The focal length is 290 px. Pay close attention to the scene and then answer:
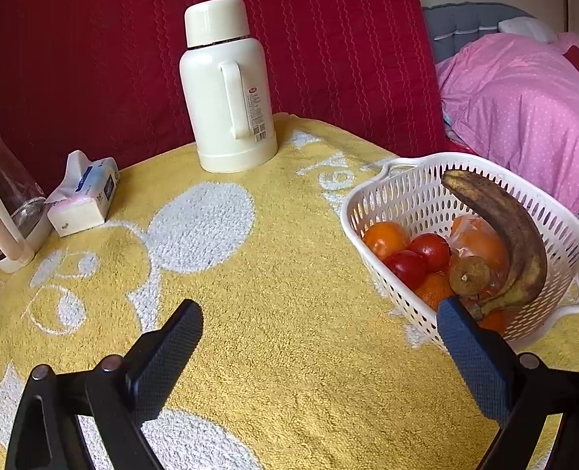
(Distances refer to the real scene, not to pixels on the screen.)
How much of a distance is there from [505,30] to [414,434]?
2014 millimetres

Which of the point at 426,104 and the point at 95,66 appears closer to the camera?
the point at 95,66

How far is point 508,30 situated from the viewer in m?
1.045

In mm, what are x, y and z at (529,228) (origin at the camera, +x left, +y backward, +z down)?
(-166, -154, -2)

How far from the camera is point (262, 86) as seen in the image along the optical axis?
1.199 feet

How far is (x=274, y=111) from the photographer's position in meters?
0.867

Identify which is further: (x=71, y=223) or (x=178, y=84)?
(x=178, y=84)

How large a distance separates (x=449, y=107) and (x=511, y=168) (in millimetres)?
460

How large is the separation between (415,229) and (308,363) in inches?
5.98

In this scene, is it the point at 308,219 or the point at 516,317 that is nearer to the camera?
the point at 516,317

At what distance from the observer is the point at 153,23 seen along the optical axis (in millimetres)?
646

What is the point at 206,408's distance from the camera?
0.169 meters

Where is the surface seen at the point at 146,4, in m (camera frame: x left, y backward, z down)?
(0.467, -0.608, -0.687)

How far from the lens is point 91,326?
0.226 metres

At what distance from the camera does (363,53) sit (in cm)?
85.8

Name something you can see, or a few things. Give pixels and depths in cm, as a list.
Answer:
- white perforated plastic basket (418,198): 24.1 cm
- cream insulated flask (227,88): 30.6 cm

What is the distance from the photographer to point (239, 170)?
0.407 metres

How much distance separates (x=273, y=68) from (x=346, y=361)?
34.66 inches
